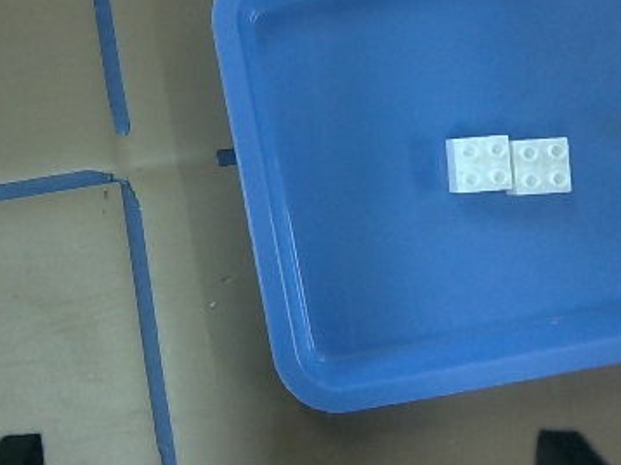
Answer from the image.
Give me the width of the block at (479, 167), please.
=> 35 millimeters.
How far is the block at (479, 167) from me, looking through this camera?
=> 470 millimeters.
